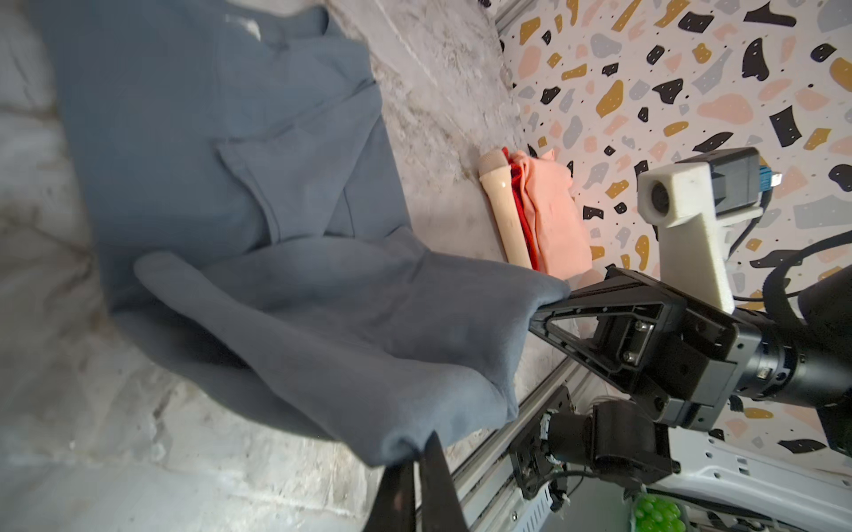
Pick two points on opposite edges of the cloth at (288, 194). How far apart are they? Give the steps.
Real size: about 28.2 cm
Opposite edges: (126, 333), (380, 116)
Size in pixels = sqrt((380 - 126)^2 + (333 - 116)^2) = 334 px
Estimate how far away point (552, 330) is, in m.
0.206
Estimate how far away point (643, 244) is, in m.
0.605
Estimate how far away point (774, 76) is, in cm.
47.3
